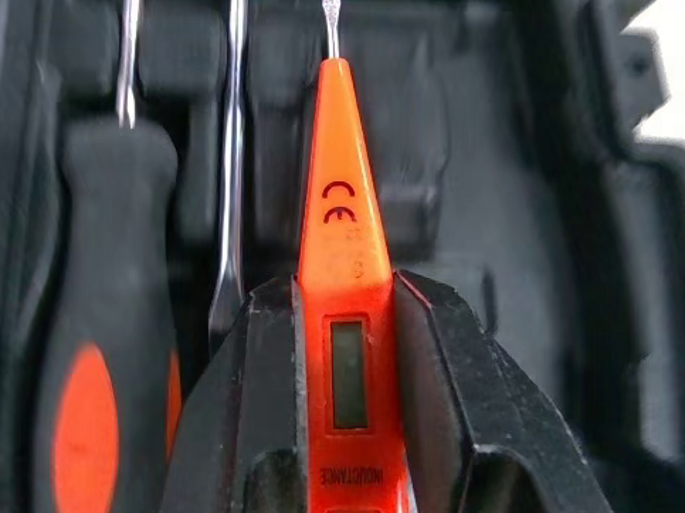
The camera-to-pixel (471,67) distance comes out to 14.8 centimetres.
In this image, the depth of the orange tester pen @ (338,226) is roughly 9.9 centimetres.
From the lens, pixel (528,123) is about 14.7 centimetres away.
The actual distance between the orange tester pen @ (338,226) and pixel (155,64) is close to 5.5 centimetres.
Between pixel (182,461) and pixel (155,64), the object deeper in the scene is pixel (155,64).
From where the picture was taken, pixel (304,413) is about 6.4 centimetres away.
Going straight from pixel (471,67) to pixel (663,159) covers 5.1 centimetres.
